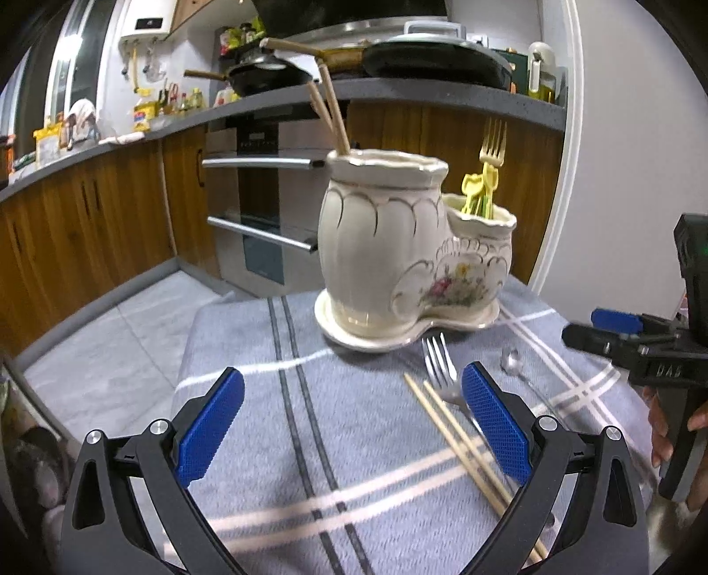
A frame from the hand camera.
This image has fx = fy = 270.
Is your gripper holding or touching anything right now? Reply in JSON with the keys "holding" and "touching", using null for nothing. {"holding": null, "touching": null}
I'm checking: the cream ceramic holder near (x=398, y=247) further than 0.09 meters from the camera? Yes
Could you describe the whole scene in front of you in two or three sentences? I'm in a kitchen, looking at a table covered with a grey striped cloth, where a cream ceramic utensil holder with a floral design stands near some loose cutlery and chopsticks. Behind it is a curved counter with wood-look cabinets, a built-in oven and pans on top. Another gripper, held by a person's hand, is partly visible at the right.
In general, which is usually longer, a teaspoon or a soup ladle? A soup ladle
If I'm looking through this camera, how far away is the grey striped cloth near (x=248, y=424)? 0.16 meters
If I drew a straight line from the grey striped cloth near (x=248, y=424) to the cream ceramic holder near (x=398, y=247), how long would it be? 0.15 meters
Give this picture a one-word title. Kitchen
